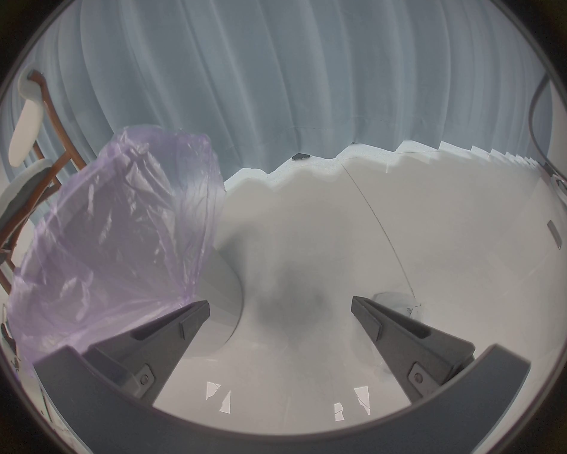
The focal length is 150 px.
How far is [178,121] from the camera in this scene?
30.2cm

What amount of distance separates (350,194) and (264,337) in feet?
1.095

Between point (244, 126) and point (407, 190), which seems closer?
point (407, 190)

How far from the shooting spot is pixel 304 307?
8.15 inches

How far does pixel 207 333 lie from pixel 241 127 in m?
0.455

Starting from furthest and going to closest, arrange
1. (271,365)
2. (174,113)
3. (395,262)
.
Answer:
(174,113), (395,262), (271,365)

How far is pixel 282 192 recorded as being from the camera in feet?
1.326

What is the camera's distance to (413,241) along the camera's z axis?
8.90 inches

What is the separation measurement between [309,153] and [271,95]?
197 millimetres

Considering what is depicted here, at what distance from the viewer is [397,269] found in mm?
207

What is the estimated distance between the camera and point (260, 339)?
0.186 metres

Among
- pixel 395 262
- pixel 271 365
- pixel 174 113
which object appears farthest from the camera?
pixel 174 113

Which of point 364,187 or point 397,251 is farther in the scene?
point 364,187

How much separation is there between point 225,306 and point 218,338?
49 mm

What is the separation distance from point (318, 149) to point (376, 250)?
1.045ft

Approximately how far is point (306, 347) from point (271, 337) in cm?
4.9

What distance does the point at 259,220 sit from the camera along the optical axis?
1.152ft

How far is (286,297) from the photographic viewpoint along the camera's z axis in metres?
0.222

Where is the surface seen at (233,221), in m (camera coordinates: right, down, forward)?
(-0.122, -0.012, 0.369)

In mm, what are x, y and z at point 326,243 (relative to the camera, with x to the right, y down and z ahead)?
(77, 29, 272)

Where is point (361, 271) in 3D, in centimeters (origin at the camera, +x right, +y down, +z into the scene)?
(12.2, 6.9, 22.1)

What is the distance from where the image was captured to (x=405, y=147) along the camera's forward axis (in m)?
0.428

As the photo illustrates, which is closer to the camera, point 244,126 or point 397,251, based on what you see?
point 397,251
